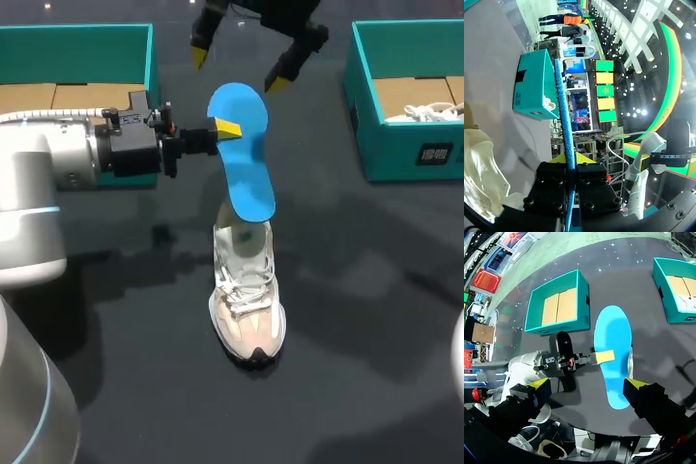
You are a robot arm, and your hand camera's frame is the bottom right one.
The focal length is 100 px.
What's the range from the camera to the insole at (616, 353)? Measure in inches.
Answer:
The z-distance from the camera to the insole at (616, 353) is 8.4 in.
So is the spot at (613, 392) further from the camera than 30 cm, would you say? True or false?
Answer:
False
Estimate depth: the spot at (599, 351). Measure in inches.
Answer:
The spot at (599, 351) sits 9.0 in from the camera.
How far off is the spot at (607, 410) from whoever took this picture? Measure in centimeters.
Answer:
Seen from the camera, the spot at (607, 410) lies at a depth of 44.3 cm.
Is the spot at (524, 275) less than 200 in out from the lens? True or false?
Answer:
True
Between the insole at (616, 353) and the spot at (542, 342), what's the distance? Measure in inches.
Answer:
Taking depth into account, the insole at (616, 353) and the spot at (542, 342) are 22.2 in apart.
